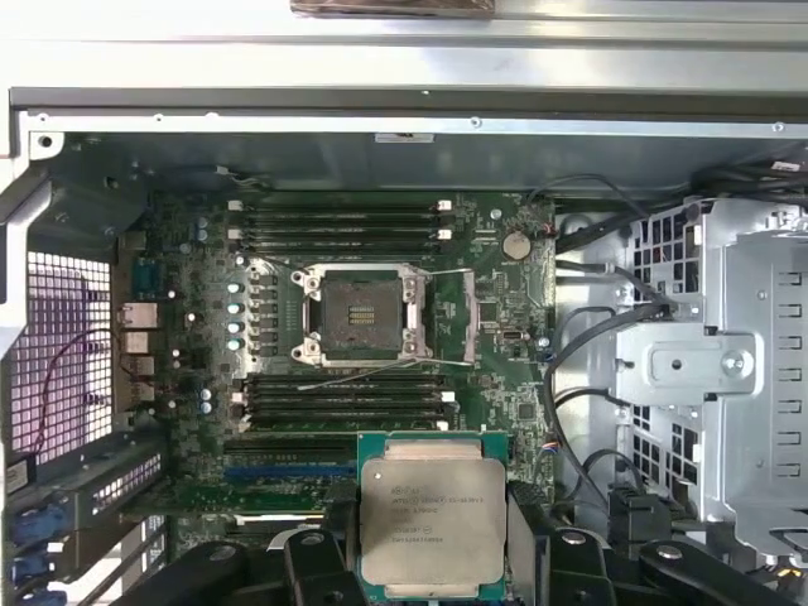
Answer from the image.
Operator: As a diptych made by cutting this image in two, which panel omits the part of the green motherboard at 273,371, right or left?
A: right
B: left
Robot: A: right
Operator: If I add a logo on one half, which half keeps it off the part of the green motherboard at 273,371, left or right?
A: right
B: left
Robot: A: right
